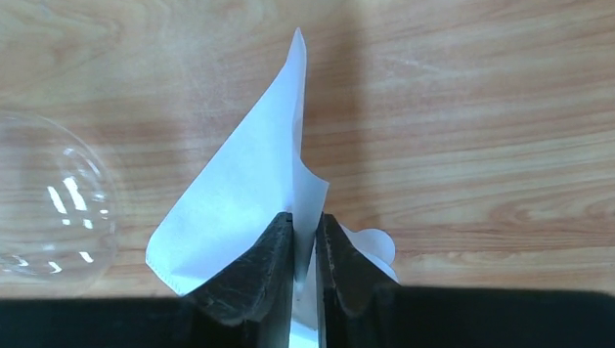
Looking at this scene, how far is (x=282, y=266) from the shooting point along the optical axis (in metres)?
0.101

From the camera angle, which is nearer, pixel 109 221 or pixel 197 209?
pixel 197 209

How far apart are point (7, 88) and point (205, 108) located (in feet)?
0.285

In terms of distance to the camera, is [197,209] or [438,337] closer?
[438,337]

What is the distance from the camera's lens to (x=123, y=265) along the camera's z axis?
0.200 meters

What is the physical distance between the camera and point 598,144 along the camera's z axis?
6.43 inches

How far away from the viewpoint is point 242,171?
16.2cm

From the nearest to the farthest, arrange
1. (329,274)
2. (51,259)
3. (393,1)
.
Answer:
(329,274), (393,1), (51,259)

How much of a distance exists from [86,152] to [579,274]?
0.727 feet

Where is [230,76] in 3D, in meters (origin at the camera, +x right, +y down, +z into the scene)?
(-0.031, -0.039, 0.167)

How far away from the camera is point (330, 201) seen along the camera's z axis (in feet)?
0.591

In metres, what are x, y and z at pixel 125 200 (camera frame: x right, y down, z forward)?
(-0.082, 0.012, 0.189)

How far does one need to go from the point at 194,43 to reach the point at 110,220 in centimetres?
9.0

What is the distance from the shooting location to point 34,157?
0.185m

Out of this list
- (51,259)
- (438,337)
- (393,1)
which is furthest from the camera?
(51,259)

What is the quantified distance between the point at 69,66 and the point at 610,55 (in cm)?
21.0

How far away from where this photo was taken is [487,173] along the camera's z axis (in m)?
0.171

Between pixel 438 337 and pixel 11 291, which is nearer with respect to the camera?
pixel 438 337

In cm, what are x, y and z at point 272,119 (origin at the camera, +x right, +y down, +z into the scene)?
(-1.3, -2.1, 16.1)

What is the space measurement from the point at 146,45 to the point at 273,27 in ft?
0.170

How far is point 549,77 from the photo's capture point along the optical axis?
0.157 meters

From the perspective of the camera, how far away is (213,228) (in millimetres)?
165

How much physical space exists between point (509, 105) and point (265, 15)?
0.327ft
